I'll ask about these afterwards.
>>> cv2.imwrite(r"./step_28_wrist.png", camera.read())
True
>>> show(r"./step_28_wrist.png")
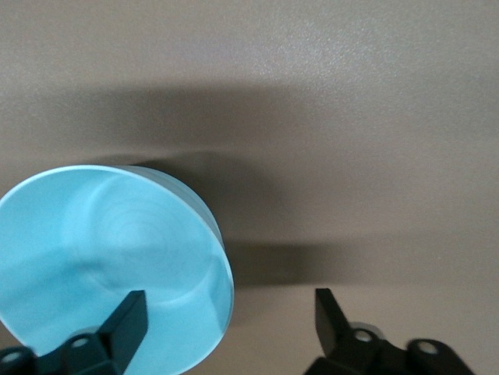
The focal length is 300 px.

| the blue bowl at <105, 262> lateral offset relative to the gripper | Left by 8 cm. |
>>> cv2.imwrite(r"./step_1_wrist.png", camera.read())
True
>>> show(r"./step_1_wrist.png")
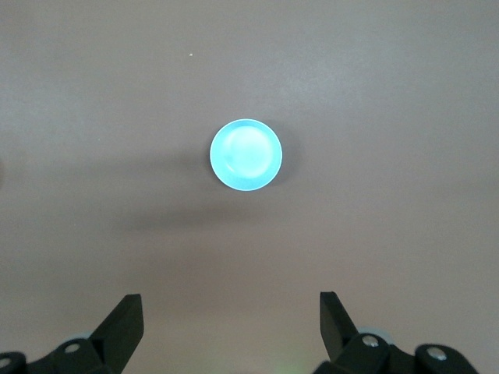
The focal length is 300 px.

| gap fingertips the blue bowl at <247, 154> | 40 cm. |
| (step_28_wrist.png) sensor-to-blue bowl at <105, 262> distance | 19 cm. |
